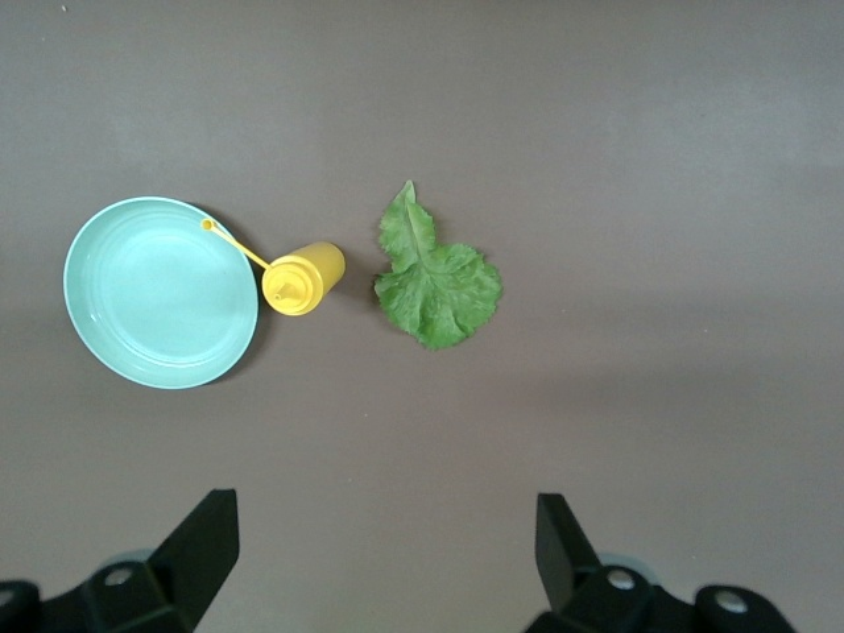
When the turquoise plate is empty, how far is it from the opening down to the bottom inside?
about 18 millimetres
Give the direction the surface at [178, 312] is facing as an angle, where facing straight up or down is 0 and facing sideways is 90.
about 2°
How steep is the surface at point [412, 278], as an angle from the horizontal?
about 3°
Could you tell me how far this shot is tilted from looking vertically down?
about 12°
